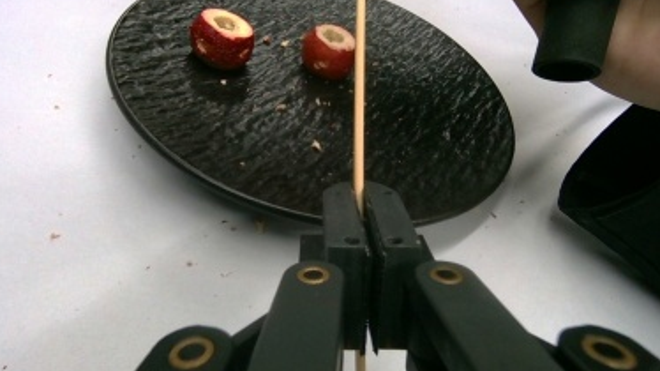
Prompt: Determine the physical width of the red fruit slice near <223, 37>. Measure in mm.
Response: It measures about 30 mm.

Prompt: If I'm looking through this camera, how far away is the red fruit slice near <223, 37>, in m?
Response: Estimated at 0.182 m.

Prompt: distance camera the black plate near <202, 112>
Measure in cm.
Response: Estimated at 16.9 cm.

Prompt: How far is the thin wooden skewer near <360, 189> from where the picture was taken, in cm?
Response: The depth is 10.4 cm.

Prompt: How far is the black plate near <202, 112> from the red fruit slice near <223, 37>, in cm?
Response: About 4.1 cm.

